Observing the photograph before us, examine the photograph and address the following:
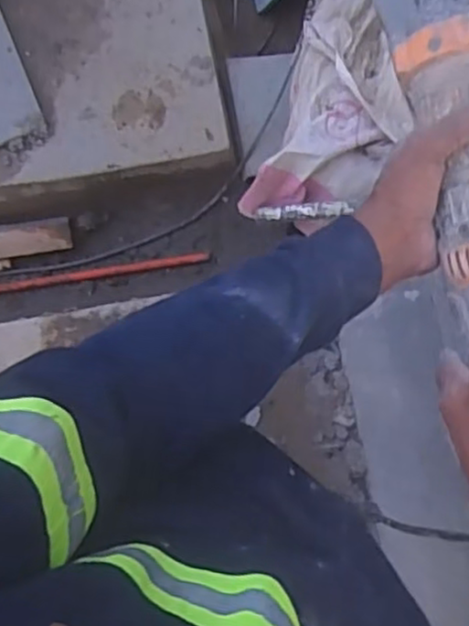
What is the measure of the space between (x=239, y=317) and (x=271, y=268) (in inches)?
1.74

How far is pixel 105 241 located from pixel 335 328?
125.7cm

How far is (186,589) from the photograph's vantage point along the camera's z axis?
0.974 feet

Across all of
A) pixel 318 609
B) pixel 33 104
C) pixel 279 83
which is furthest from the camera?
pixel 279 83

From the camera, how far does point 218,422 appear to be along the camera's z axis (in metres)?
0.41

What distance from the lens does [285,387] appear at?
1435 mm

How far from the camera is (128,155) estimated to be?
1.47 meters

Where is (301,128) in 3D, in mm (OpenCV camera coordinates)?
(132, -364, 1332)

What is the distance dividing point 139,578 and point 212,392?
135mm

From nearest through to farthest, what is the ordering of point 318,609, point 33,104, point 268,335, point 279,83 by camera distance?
point 318,609 → point 268,335 → point 33,104 → point 279,83

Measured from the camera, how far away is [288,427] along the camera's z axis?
1.43 m

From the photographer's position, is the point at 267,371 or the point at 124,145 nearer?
the point at 267,371

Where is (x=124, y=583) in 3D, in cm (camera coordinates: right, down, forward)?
(-4.3, 10.5, 27.4)

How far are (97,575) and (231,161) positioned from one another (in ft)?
4.54

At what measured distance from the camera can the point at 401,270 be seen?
1.523 feet

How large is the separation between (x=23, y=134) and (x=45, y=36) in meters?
0.22

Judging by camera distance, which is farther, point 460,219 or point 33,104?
point 33,104

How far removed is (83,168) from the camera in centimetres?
145.6

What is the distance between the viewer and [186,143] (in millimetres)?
1479

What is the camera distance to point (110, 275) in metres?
1.60

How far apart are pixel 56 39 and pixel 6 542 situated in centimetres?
138.5

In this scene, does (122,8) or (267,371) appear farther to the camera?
(122,8)

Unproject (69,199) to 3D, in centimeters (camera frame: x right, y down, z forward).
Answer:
(-37.2, -25.6, 151.5)
